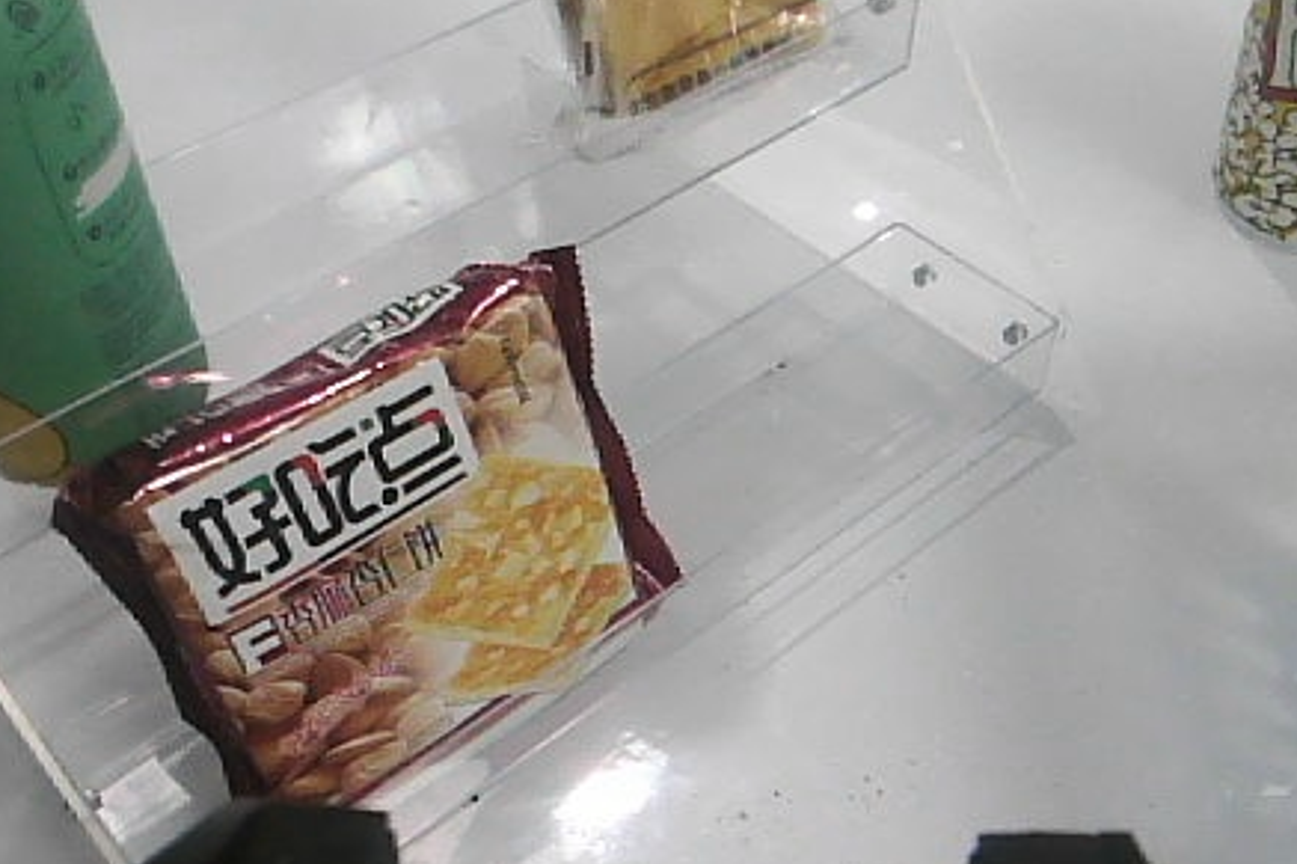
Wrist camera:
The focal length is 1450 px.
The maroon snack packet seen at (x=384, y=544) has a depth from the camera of 37.2 cm.
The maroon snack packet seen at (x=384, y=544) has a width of 13.7 cm.
